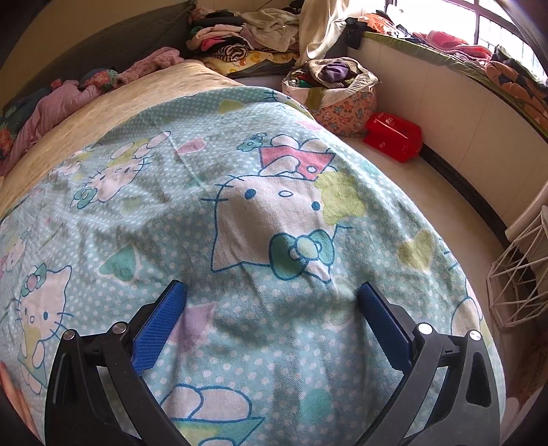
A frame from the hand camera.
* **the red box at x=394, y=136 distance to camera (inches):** 37.9
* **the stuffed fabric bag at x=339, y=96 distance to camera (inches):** 35.3
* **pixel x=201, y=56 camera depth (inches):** 39.8
